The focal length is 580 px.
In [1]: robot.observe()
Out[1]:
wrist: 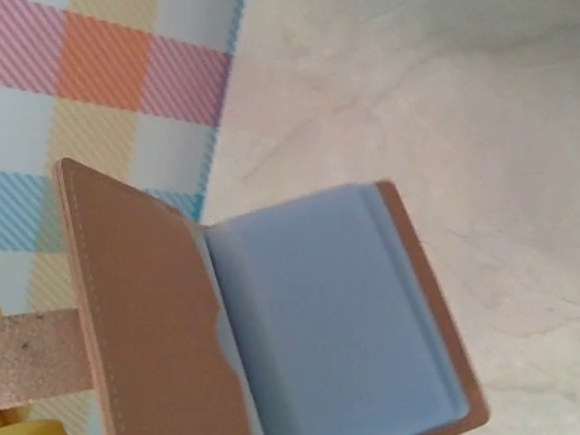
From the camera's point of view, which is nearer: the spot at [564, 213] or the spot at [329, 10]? The spot at [564, 213]
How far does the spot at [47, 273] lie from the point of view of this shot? 671 mm
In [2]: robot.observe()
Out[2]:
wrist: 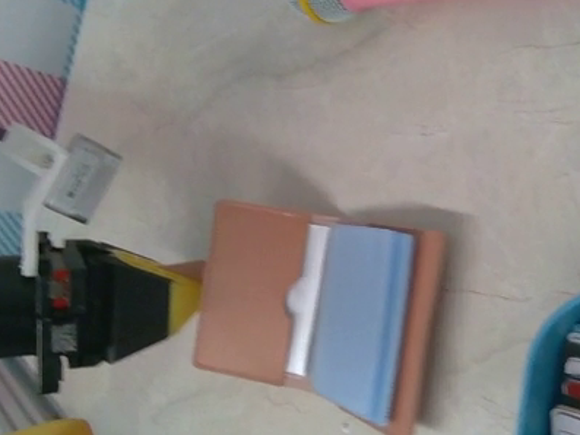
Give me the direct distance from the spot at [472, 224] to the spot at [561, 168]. 50 mm
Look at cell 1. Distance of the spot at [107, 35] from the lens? 627 mm
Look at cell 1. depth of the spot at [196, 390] 150 mm
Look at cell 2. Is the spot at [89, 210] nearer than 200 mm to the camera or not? No
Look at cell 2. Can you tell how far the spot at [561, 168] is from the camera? 248 mm
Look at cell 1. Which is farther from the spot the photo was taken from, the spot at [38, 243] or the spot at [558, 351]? The spot at [38, 243]
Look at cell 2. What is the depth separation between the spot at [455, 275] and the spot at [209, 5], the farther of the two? 199 mm
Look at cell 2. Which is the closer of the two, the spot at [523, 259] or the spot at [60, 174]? The spot at [523, 259]
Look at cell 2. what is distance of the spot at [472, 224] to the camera 277 mm
